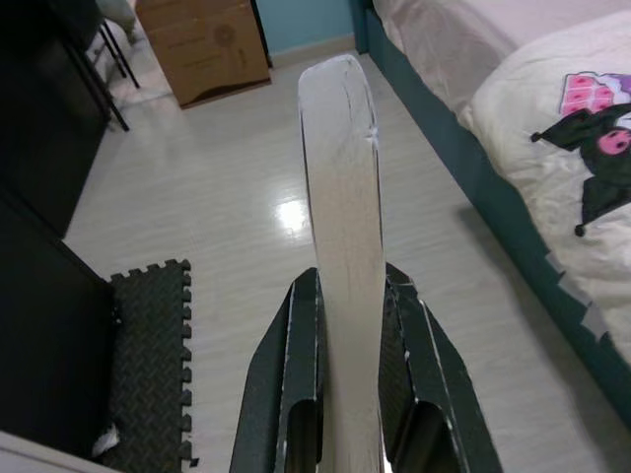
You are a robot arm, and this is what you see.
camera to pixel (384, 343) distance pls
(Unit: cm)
8 cm
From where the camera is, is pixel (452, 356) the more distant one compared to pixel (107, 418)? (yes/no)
no
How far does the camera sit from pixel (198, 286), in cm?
105 cm
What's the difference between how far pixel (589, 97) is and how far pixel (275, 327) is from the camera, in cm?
50 cm
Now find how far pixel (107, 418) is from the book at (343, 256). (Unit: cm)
98 cm
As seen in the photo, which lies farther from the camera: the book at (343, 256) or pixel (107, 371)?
pixel (107, 371)
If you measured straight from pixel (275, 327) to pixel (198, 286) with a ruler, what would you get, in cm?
102 cm
